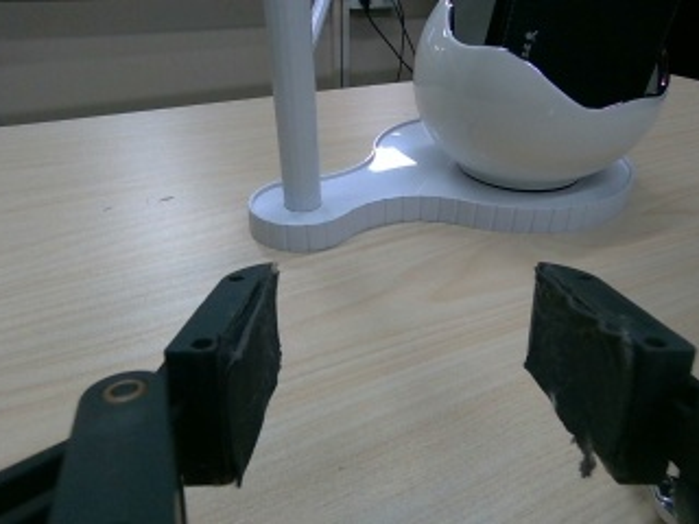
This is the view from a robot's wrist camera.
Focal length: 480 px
The depth at the spot at pixel (335, 396) is 161 millimetres.
Ranking the spot at pixel (49, 230) and the spot at pixel (42, 79) by depth, the farther comes out as the spot at pixel (42, 79).
From the look of it, the spot at pixel (60, 27) is 1264 millimetres from the camera.
The range from the camera to the spot at pixel (660, 105) is 227 millimetres.
